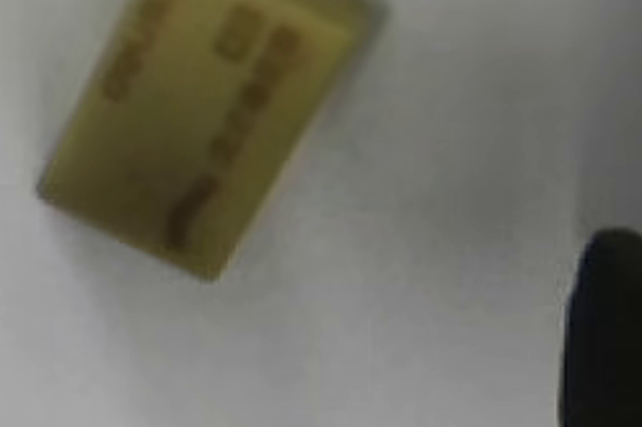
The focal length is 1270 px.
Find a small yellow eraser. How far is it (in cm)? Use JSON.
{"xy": [210, 84], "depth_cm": 11.8}
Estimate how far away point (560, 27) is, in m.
0.12
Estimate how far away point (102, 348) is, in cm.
13.3
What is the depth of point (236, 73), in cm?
11.7
